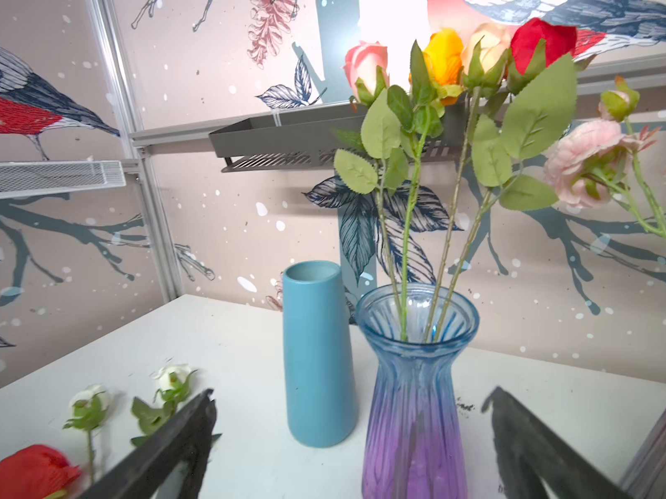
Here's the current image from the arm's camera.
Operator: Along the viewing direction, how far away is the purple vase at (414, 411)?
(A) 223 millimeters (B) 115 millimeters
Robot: A
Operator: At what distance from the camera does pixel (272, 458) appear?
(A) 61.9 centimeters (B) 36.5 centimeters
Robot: B
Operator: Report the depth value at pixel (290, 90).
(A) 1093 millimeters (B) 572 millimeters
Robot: B
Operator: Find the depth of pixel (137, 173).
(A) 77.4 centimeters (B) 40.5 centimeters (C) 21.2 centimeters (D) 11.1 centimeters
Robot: A
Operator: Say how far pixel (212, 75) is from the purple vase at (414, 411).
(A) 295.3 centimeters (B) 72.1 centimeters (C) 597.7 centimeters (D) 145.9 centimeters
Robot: B
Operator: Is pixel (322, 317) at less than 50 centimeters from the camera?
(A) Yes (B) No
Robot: A
